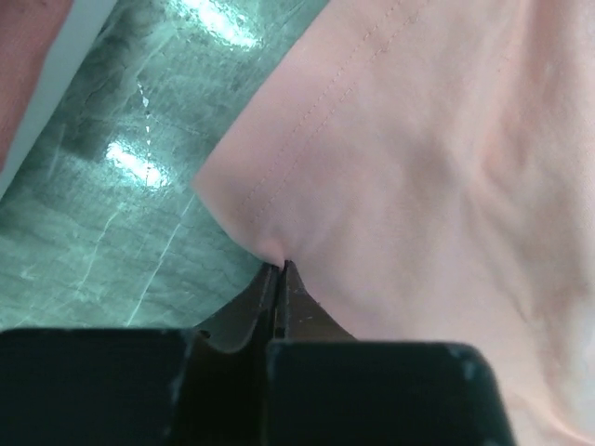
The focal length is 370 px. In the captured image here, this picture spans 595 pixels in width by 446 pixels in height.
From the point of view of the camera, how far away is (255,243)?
147 mm

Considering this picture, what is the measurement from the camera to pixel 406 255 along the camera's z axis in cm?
15.7

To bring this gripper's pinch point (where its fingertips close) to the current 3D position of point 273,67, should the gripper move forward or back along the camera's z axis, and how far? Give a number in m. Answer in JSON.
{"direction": "back", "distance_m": 0.024}

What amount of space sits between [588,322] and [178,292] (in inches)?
7.98

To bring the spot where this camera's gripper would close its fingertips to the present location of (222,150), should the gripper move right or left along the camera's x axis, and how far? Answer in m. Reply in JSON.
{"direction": "left", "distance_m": 0.021}

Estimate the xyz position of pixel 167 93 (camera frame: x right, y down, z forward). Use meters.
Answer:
(-0.044, -0.045, 0.123)

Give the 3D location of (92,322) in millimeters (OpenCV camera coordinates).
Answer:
(-84, 40, 148)

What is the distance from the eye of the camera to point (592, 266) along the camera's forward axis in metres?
0.17

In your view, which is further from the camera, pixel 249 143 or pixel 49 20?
pixel 249 143

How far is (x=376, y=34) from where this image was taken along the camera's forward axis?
12.7 cm

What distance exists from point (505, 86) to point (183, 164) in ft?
0.41

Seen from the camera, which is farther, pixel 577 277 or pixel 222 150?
pixel 577 277

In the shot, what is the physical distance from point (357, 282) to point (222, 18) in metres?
0.11

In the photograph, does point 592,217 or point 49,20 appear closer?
point 49,20

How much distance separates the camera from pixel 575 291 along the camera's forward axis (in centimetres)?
17.7

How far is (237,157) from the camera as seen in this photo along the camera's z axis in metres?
0.14

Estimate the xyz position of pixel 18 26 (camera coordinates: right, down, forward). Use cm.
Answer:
(-5.7, -4.1, 7.4)

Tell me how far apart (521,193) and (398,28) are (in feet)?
0.29

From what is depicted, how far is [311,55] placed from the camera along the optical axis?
12.6 cm

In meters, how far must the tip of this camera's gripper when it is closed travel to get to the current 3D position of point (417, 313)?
0.07

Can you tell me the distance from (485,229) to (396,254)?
0.137 feet

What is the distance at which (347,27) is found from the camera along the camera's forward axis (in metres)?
0.12

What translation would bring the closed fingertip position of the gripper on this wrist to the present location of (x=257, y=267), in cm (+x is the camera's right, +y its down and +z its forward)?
(-1.0, 0.0, 0.3)

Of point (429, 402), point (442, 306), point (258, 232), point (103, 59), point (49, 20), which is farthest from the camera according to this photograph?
point (442, 306)

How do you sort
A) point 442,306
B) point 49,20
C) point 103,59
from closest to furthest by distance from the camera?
point 49,20 → point 103,59 → point 442,306

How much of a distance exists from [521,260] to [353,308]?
0.08m

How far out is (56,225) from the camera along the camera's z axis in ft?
0.43
